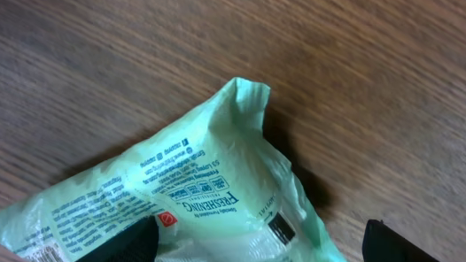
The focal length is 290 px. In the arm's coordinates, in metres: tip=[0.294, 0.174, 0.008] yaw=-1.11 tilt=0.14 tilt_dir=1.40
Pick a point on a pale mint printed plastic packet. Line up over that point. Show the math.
Pale mint printed plastic packet: at (205, 176)
Spot straight below the gripper: (259, 233)
Offset right in the image: about -0.013 m
Offset up in the image: about 0.028 m
Image right, in the arm's axes = (cos(yaw), sin(yaw)) = (cos(-1.11), sin(-1.11)) = (0.445, -0.896)
Image up, in the arm's axes = (-sin(yaw), cos(yaw)) = (0.896, 0.445)
Move = offset right * image right + offset up * image up = -0.013 * (0.445, -0.896) + 0.028 * (0.896, 0.445) = (0.019, 0.024) m
New position = tip + move = (0.294, 0.174) + (0.019, 0.024) = (0.313, 0.198) m
Length of the move = sqrt(0.019^2 + 0.024^2) = 0.031 m
Already lined up (within 0.02 m)? 0.031 >= 0.02, so no
